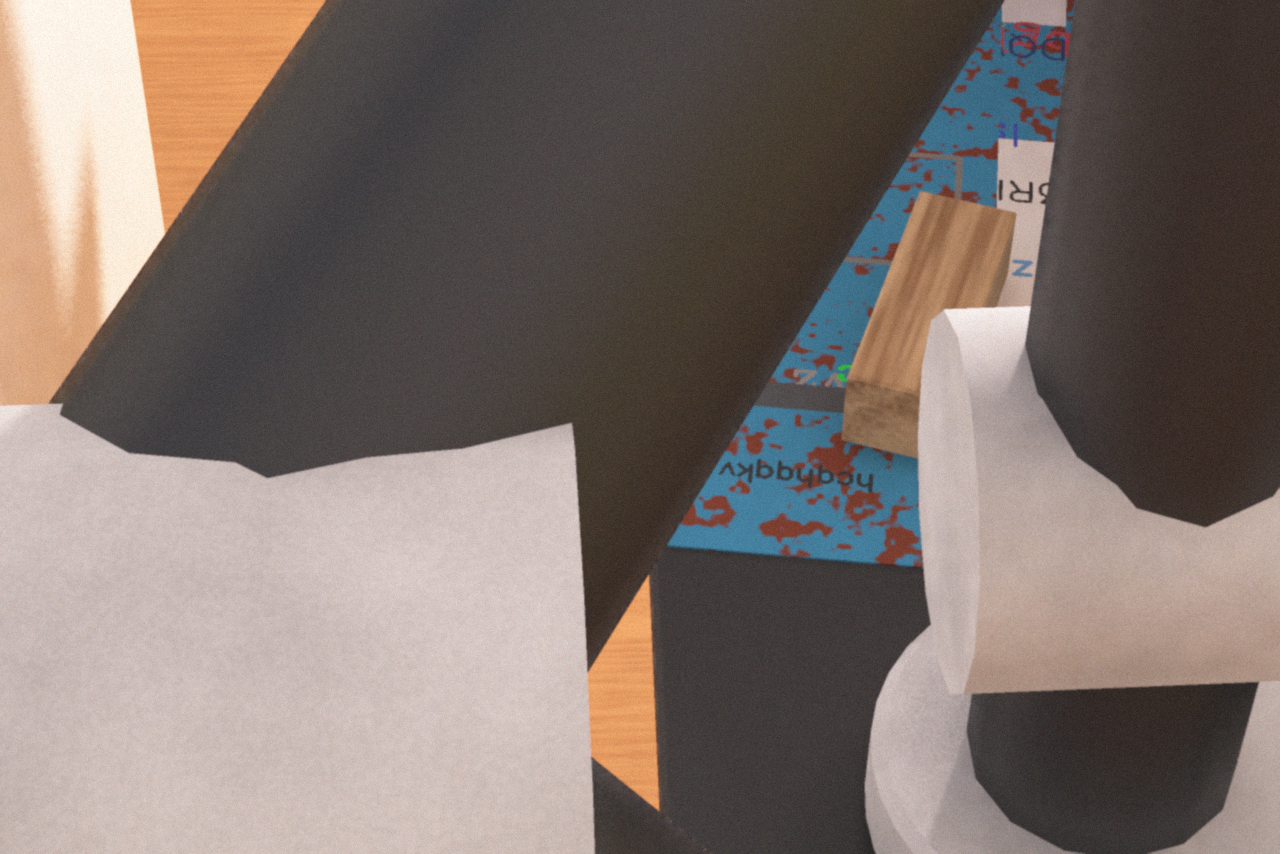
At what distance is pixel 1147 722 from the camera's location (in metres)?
0.805

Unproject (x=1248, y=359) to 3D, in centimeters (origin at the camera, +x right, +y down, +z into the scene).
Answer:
(14.8, -1.6, 70.2)

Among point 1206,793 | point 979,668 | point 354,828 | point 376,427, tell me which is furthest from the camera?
point 1206,793

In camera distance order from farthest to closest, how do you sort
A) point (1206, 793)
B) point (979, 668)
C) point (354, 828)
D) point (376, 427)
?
1. point (1206, 793)
2. point (979, 668)
3. point (376, 427)
4. point (354, 828)

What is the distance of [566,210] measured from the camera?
14.56 inches

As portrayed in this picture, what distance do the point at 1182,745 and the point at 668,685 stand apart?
7.44 inches

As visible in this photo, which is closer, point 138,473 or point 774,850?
point 138,473

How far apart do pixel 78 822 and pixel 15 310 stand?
3.129 feet

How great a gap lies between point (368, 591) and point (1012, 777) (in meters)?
0.529

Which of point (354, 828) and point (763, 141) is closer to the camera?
point (354, 828)

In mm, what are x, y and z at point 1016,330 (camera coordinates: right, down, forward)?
(100, -26, 769)

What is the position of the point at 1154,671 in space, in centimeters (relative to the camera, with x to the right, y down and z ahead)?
(13.7, 6.5, 77.2)

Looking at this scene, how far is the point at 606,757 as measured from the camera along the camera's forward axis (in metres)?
1.726

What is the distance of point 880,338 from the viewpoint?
3.282ft

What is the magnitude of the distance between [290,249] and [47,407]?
0.131 ft

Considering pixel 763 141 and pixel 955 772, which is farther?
pixel 955 772

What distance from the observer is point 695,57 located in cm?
37.6

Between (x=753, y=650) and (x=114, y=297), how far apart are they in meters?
0.692

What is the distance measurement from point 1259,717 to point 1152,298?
23.8 centimetres

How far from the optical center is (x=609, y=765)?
1.722 meters

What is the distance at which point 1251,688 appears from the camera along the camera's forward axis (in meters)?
0.819

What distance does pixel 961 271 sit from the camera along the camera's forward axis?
3.358 ft

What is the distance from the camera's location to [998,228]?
103.9cm
